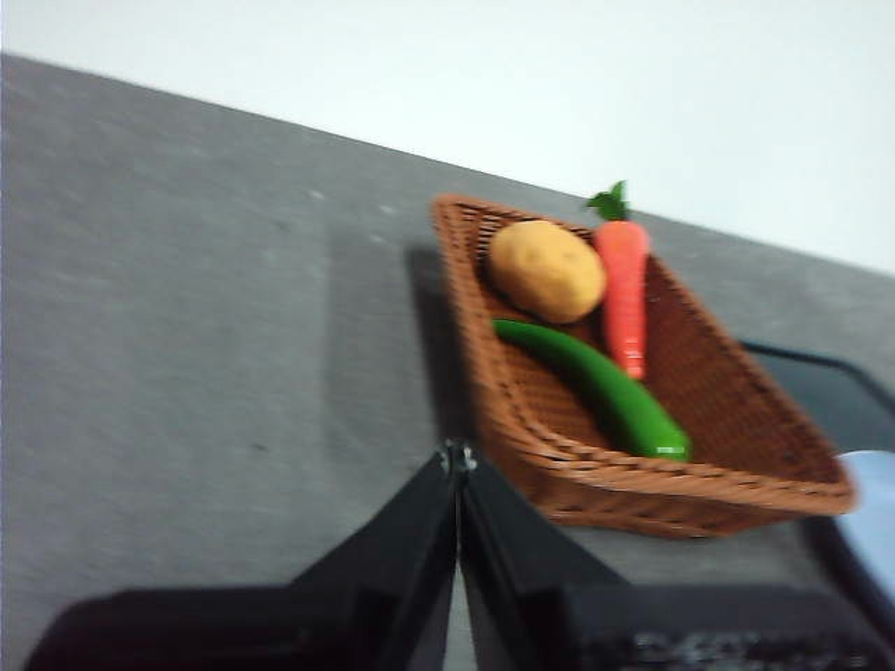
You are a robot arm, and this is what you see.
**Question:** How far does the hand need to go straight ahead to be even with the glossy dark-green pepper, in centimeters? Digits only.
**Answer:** 22.1

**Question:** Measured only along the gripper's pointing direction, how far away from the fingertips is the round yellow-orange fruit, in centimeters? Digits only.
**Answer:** 30.6

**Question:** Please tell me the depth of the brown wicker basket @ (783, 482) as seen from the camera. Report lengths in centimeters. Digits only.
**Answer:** 28.8

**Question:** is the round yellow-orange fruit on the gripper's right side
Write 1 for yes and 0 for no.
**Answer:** 1

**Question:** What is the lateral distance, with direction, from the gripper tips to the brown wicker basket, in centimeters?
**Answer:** right: 14.7

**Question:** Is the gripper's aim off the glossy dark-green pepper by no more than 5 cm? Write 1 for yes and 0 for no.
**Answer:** 0

